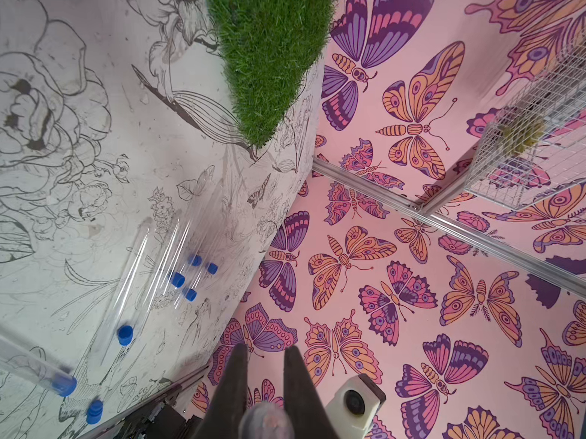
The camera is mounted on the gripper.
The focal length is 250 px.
When the spot at pixel (154,207) and the spot at pixel (22,332) are compared by distance to the camera, the closer is the spot at pixel (22,332).
Comparing how far the spot at pixel (65,49) and the spot at pixel (125,206) are from the camera, the farther is the spot at pixel (125,206).
The spot at pixel (370,121) sits 68.9 cm from the camera.
The depth at the spot at pixel (529,338) is 80.2 cm.
